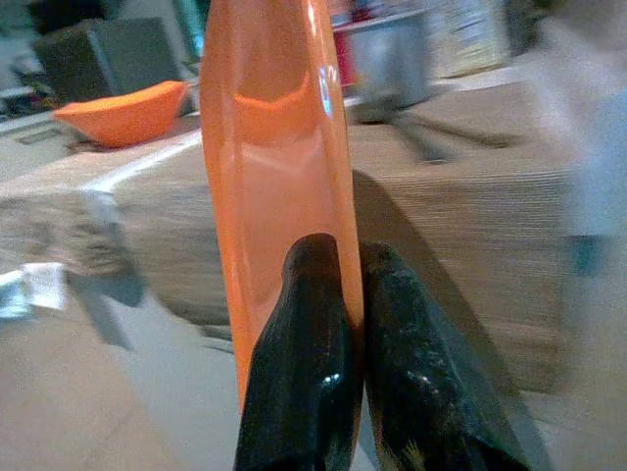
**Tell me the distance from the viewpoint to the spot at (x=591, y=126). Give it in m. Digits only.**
0.196

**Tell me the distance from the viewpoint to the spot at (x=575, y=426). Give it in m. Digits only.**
0.253

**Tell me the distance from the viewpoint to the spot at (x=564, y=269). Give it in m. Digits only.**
0.197

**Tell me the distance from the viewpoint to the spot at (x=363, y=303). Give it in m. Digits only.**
0.071

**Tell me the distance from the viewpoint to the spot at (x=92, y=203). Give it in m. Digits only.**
0.341

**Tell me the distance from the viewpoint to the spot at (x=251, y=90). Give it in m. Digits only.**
0.174

